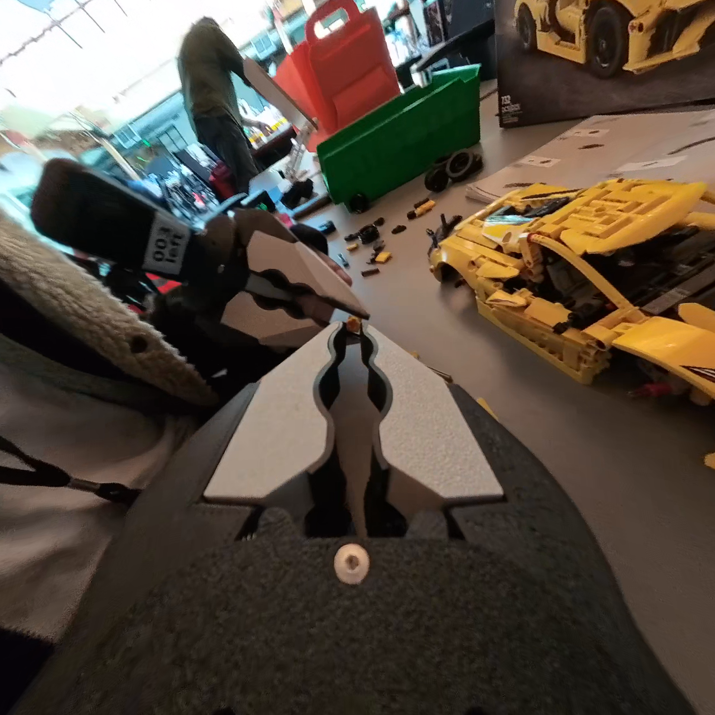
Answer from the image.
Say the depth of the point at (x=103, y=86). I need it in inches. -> 170.2 in.
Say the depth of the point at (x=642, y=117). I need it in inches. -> 13.6 in.
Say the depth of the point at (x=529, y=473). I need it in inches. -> 2.7 in.
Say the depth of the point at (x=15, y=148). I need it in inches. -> 167.4 in.
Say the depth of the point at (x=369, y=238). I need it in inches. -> 17.6 in.
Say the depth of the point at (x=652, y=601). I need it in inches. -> 4.6 in.
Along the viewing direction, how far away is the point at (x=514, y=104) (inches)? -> 19.1 in.
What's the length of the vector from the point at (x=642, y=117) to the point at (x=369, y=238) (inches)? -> 13.4 in.
